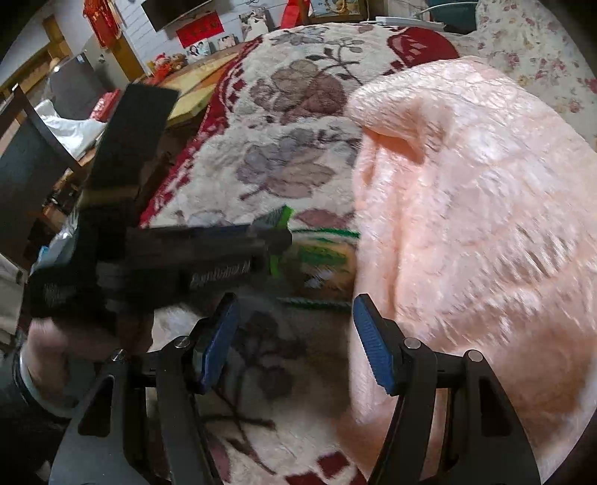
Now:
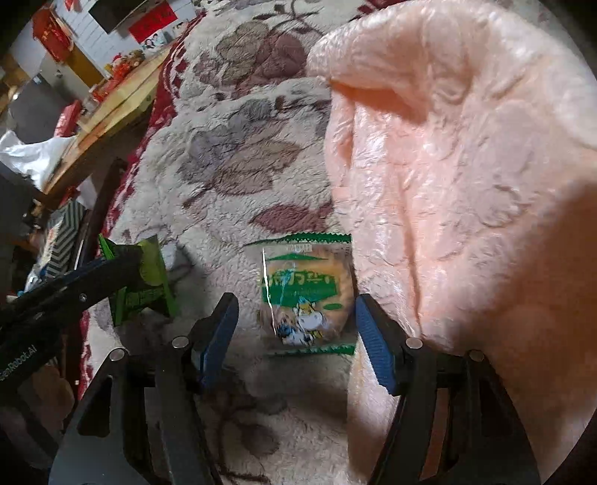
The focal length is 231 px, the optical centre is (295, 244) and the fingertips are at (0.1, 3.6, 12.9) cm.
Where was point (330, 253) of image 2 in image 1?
[346, 243]
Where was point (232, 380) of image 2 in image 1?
[264, 328]
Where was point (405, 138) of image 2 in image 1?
[407, 172]
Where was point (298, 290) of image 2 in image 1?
[321, 260]
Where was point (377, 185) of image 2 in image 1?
[384, 202]
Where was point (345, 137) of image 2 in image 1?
[368, 168]
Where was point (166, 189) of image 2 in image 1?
[223, 184]
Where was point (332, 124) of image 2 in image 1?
[359, 157]
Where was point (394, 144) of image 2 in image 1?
[400, 175]
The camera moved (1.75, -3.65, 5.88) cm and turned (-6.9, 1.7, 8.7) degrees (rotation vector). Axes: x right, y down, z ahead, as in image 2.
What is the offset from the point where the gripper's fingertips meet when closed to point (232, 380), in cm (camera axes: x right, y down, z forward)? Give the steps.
Match in image 1: (264, 328)
Lens distortion: too large to triangulate
Depth by eye ≈ 11.5 cm
Right of the camera ≈ -3.7 cm
Down from the camera ≈ 8.0 cm
Offset = (right, down, depth) - fingertips = (-3.7, 8.0, 11.5) - (0.1, 3.6, 12.9) = (-3.8, 4.4, -1.4) cm
Would the fingertips close on that exact spot? no
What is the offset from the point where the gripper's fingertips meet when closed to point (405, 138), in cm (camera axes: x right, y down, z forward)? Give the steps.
Match in image 1: (407, 172)
Lens distortion: too large to triangulate
Depth by eye ≈ 11.1 cm
Right of the camera ≈ 6.2 cm
Down from the camera ≈ -6.0 cm
Offset = (right, down, depth) - fingertips = (6.2, -6.0, 11.1) - (0.1, 3.6, 12.9) = (6.1, -9.6, -1.8) cm
Would the fingertips close on that exact spot? no
